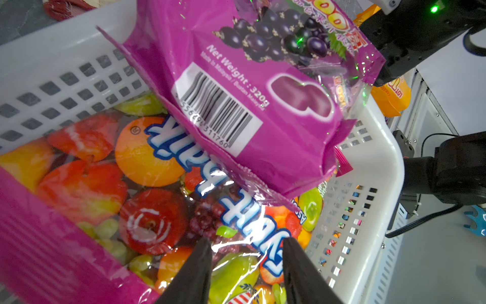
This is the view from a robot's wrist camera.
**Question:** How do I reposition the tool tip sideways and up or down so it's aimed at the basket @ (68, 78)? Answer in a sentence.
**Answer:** To face the basket head-on, the hand should translate 10.5 cm to the left and 7.8 cm up.

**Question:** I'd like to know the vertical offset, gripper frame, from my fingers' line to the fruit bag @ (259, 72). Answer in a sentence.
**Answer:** From the hand camera's perspective, the fruit bag @ (259, 72) is offset from the gripper centerline by 8.2 cm up.

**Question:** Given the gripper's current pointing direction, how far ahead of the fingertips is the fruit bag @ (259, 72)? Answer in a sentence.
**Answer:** The fruit bag @ (259, 72) lies ahead of the gripper tips, along the gripper axis, by 3.4 cm.

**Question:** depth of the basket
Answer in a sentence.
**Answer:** The range from the camera to the basket is 10.1 cm.

